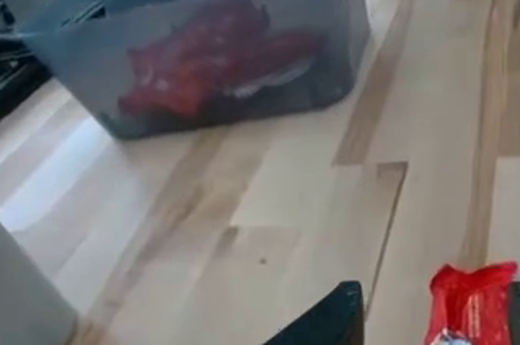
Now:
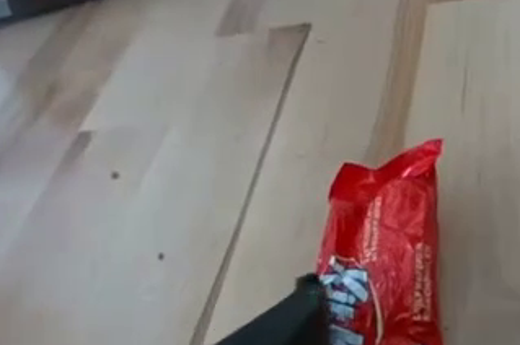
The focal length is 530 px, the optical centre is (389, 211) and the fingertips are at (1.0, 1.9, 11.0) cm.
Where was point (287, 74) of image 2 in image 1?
[393, 200]
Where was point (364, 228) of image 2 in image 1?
[466, 314]
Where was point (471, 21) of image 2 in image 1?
out of view
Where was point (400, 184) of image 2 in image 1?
[490, 287]
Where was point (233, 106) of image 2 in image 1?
[353, 220]
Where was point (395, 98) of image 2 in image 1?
[476, 226]
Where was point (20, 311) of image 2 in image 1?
out of view
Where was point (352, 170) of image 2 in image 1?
[450, 270]
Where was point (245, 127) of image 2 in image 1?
[364, 237]
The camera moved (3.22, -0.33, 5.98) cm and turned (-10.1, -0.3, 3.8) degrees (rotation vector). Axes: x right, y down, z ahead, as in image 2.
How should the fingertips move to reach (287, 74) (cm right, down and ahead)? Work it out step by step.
In image 1: (393, 200)
Lens distortion: small
Corrected for the turn = (393, 200) rotated by (10.1, 0.3, -3.8) degrees = (392, 105)
Disparity in x = 392 - 287 = 105 px
Pixels from centre = 392 - 389 = 3 px
Depth = (focal length * move right - pixels from centre * move ahead) / disparity = (530 * 3.22 - 3 * 5.98) / 105 = (1706.6 - 17.94) / 105 = 1688.66 / 105 = 16.1 cm
Right of the camera = (x - centre x) * depth / focal length = (287 - 389) * 16.1 / 530 = -3.1 cm
Down from the camera = (y - centre y) * depth / focal length = (74 - 211) * 16.1 / 530 = -4.2 cm
Offset = (right, down, depth) - fingertips = (-3.1, -4.2, 16.1) - (1.0, 1.9, 11.0) = (-4.1, -6.1, 5.1) cm
Would closing now pinch that exact spot? no
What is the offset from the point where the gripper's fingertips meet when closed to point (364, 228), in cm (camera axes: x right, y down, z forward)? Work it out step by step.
In image 1: (466, 314)
Lens distortion: small
Corrected for the turn = (466, 314) rotated by (10.1, 0.3, -3.8) degrees = (471, 214)
Disparity in x = 471 - 364 = 107 px
Pixels from centre = 471 - 389 = 82 px
Depth = (focal length * move right - pixels from centre * move ahead) / disparity = (530 * 3.22 - 82 * 5.98) / 107 = (1706.6 - 490.36) / 107 = 1216.24 / 107 = 11.4 cm
Right of the camera = (x - centre x) * depth / focal length = (364 - 389) * 11.4 / 530 = -0.5 cm
Down from the camera = (y - centre y) * depth / focal length = (228 - 211) * 11.4 / 530 = 0.4 cm
Offset = (right, down, depth) - fingertips = (-0.5, 0.4, 11.4) - (1.0, 1.9, 11.0) = (-1.5, -1.5, 0.4) cm
Would closing now pinch that exact spot? maybe
